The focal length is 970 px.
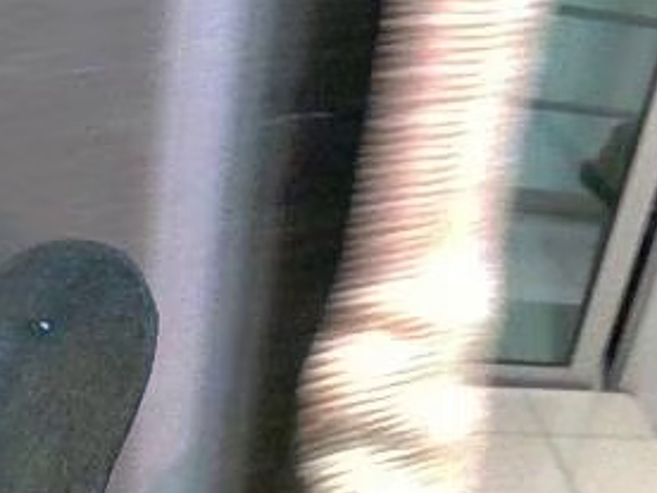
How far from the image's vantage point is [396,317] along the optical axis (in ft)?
0.43

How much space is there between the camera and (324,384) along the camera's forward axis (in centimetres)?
13.5

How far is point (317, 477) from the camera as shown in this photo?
14.1 centimetres

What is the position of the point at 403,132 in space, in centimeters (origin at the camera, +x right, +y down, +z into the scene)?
(0.9, -1.4, 12.0)

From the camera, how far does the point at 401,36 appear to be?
0.378 feet

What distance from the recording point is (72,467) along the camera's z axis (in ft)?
0.26

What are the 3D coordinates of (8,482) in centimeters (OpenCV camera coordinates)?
(-2.2, 1.6, 6.9)

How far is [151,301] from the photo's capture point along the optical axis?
0.323 feet

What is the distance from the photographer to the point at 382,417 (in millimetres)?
136

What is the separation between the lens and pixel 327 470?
0.458ft

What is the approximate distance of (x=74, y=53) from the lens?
11.0 cm

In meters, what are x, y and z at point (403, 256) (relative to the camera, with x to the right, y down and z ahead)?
(0.010, 0.001, 0.127)
